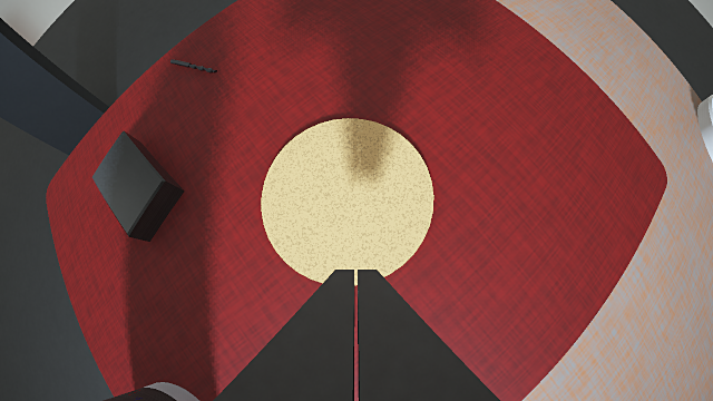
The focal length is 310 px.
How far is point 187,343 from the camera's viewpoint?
5.67 inches

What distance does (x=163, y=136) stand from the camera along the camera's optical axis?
181 mm

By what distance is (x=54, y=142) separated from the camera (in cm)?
100.7

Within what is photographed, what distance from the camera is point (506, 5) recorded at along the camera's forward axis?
191mm

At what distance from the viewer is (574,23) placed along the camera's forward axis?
184 mm

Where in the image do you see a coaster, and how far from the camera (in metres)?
(347, 199), 0.155 metres

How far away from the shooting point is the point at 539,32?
181mm

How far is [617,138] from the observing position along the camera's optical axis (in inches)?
6.10

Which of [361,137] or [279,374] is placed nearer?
[279,374]

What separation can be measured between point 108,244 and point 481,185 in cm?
24.5

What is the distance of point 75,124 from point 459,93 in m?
1.77

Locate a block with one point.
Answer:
(136, 187)

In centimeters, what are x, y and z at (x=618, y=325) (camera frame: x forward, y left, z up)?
(12.5, -15.8, -7.6)

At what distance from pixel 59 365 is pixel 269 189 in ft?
6.80

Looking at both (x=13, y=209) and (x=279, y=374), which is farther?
(x=13, y=209)

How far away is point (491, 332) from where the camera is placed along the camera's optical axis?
0.14m

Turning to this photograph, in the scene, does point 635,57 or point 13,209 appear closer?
point 635,57

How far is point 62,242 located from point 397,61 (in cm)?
29.6

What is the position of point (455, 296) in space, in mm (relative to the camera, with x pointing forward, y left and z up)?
(141, -49, -48)
